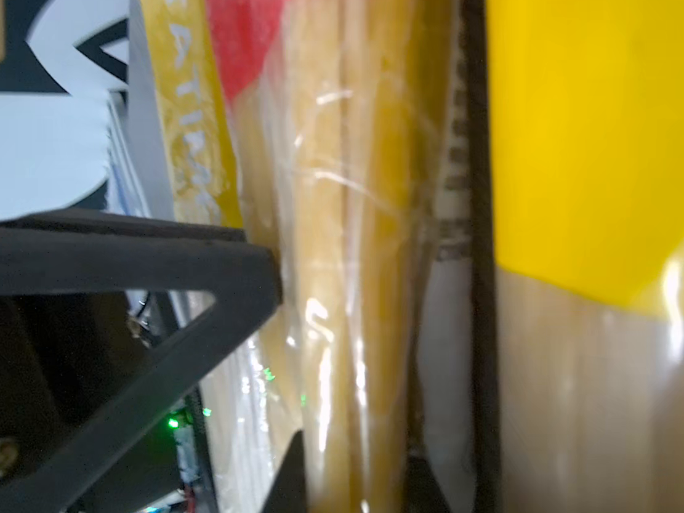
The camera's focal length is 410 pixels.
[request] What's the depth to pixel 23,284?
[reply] 3.5 in
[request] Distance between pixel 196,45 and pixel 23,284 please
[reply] 3.4 in
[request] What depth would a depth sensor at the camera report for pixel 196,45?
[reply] 5.3 in
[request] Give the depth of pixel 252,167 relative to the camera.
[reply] 4.2 in
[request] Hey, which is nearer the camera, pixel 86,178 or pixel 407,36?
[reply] pixel 407,36
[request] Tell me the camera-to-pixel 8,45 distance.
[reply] 14.0 in
